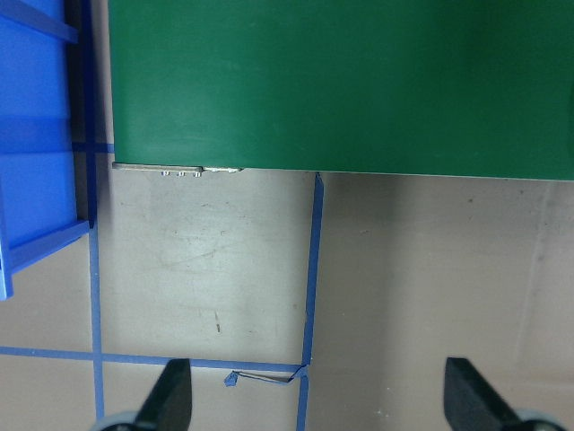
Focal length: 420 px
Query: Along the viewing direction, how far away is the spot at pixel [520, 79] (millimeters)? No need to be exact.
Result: 348
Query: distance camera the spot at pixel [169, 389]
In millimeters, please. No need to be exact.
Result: 122
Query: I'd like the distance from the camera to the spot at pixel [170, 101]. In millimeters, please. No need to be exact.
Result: 354
